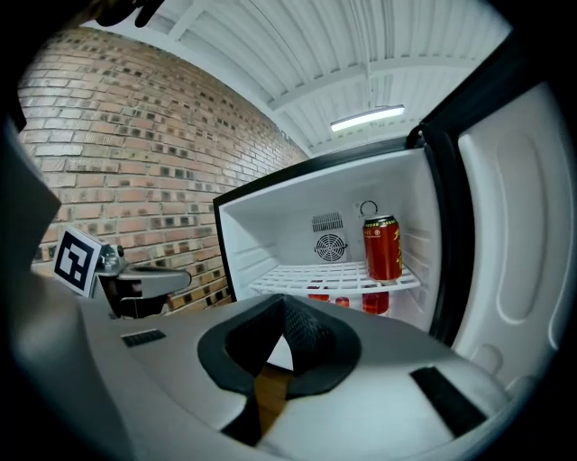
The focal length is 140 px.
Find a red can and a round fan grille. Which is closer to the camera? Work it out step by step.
Red can: at (382, 248), depth ≈ 19.7 cm
Round fan grille: at (331, 247), depth ≈ 37.0 cm
Compare the depths: 19.7 < 37.0
Answer: red can
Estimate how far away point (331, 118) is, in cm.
178.2
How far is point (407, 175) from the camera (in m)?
0.17
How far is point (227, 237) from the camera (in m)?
0.29
